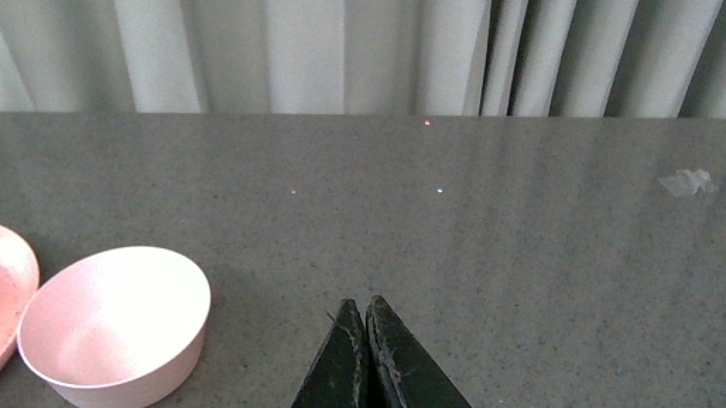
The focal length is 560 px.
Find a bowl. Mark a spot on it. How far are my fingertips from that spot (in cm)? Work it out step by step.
Where the fingertips would meet: pixel (362, 313), depth ≈ 10.0 cm
Bowl: pixel (112, 329), depth ≈ 39.7 cm
Forward = object depth − fingertip depth = 39.7 − 10.0 = 29.7 cm
Right of the fingertips ≈ -15.4 cm
Down from the fingertips ≈ 7.8 cm
Straight-line distance = √(forward² + right² + down²) = √(29.7² + (-15.4)² + 7.8²) = 34.4 cm
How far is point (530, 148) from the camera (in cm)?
62.9
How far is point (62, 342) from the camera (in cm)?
38.0
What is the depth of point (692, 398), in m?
0.353
